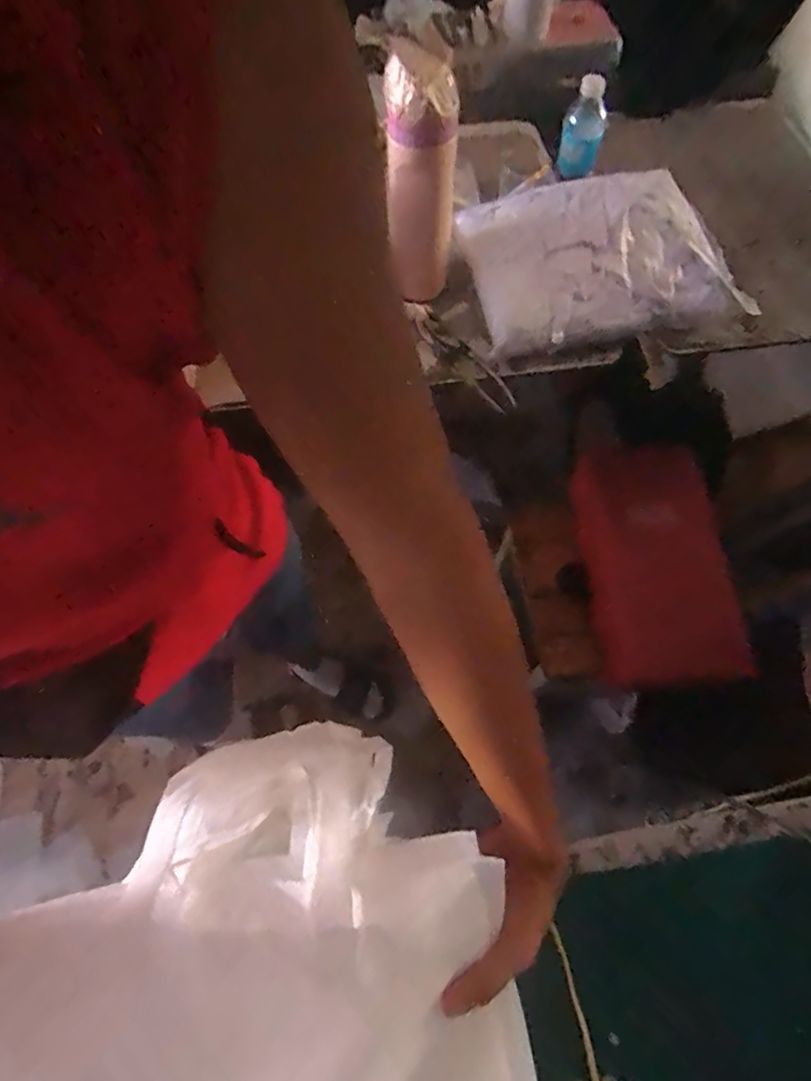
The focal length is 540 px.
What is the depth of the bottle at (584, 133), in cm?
81.9
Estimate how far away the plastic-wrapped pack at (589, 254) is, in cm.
74.7
